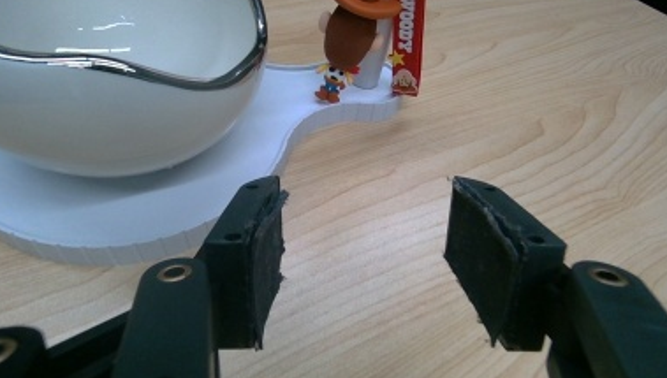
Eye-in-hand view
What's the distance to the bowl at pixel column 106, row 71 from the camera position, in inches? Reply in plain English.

Maybe 4.7in.

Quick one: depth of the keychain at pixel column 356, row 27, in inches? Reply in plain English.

I'd say 7.8in.

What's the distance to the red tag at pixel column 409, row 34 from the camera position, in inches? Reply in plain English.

Looks like 8.7in.

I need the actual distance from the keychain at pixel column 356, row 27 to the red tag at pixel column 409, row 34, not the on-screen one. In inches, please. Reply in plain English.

1.5in or so.

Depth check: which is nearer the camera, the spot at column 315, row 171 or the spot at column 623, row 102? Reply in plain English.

The spot at column 315, row 171, by the look of it.

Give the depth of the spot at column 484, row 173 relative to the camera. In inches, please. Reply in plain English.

Approximately 9.5in.

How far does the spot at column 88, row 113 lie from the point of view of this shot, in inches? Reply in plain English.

Close to 5.0in.

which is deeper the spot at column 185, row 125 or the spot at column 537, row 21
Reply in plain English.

My answer is the spot at column 537, row 21.

